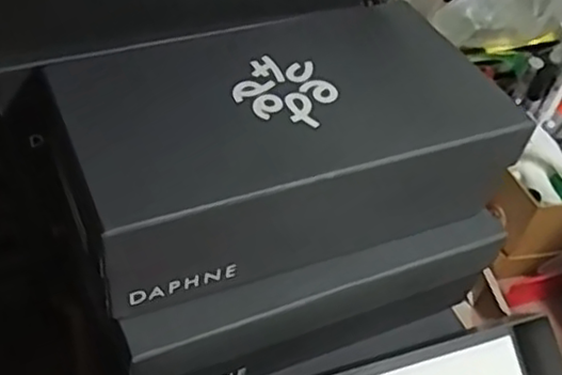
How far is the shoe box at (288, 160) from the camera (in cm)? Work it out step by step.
Endpoints: (100, 246), (532, 123)
Real span ~ 32.3 cm
Span in the image = sqrt((532 - 100)**2 + (246 - 123)**2) = 449 px
Focal length ~ 680 px
Depth = focal length * real span / span in the image = 680 * 32.3 / 449 = 48.9 cm
